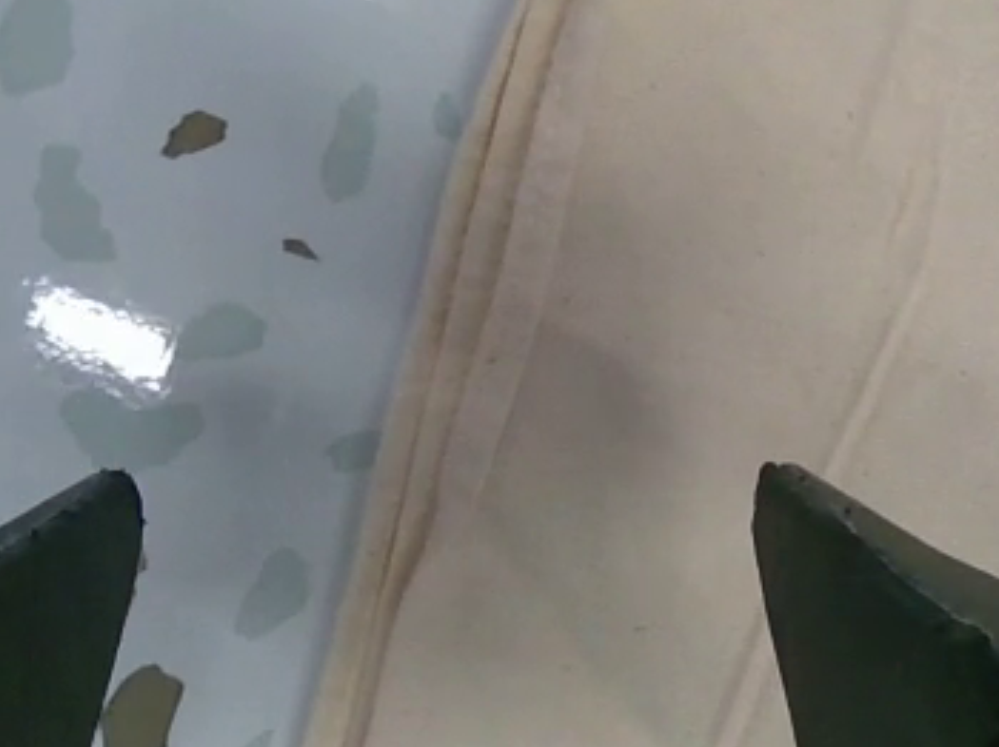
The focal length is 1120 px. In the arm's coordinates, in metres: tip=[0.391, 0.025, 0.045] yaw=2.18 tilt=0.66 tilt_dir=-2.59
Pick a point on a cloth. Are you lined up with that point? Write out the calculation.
Cloth: at (926, 155)
Where the gripper would land if it went straight down: (447, 418)
Gap right in the picture ≈ 0.076 m
Gap up in the picture ≈ 0.043 m
Picture right, in the arm's axes = (cos(yaw), sin(yaw)) = (cos(2.18), sin(2.18)) = (-0.572, 0.820)
Picture up, in the arm's axes = (-sin(yaw), cos(yaw)) = (-0.820, -0.572)
Move = gap right · picture right + gap up · picture up = 0.076 · (-0.572, 0.820) + 0.043 · (-0.820, -0.572) = (-0.079, 0.038) m
Goal = tip + move = (0.391, 0.025) + (-0.079, 0.038) = (0.312, 0.063) m
Distance to move = √((-0.079)² + 0.038²) = 0.088 m
Lined up (within 0.02 m)? 0.088 ≥ 0.02, so no
